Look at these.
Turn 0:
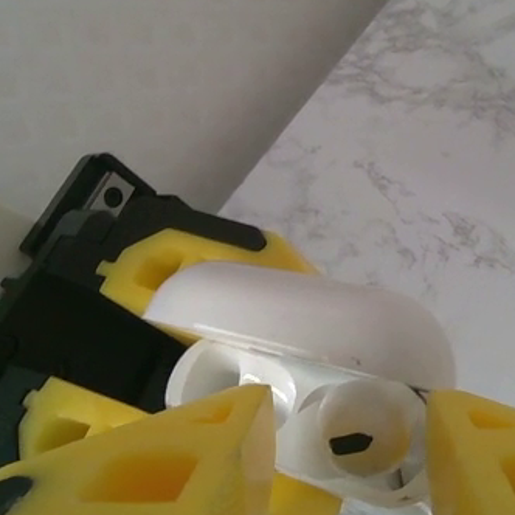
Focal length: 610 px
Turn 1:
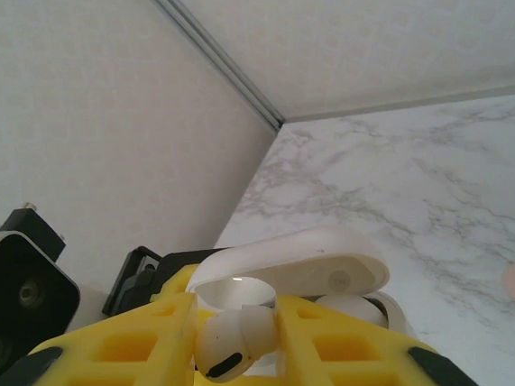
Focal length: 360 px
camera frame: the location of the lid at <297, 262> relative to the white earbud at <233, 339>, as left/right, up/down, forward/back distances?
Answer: 1.7 cm right; 1.6 cm up; 1.0 cm forward
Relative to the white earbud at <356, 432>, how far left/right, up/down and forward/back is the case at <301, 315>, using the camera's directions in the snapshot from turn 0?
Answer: 0.9 cm left; 1.9 cm up; 0.0 cm forward
